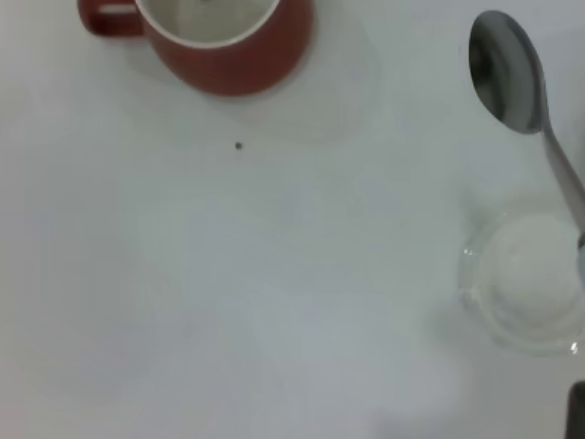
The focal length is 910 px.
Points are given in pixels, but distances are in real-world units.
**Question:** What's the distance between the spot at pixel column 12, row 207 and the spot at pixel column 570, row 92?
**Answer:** 32.6 centimetres

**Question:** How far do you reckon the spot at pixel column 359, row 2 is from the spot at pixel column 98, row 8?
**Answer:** 14.8 centimetres

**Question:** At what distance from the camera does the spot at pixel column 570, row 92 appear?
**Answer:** 50.7 centimetres

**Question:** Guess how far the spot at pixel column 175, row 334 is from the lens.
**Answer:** 52.5 centimetres

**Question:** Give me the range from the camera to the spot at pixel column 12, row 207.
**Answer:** 54.2 centimetres

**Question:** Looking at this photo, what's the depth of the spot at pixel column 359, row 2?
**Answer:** 52.5 centimetres

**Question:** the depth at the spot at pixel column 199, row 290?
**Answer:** 52.5 centimetres

